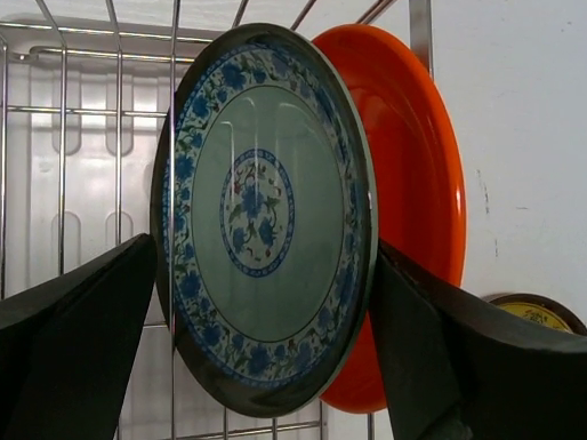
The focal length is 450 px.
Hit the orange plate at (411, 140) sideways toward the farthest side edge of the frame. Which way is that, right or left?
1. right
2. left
2
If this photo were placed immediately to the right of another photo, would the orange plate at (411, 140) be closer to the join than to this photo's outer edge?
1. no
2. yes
1
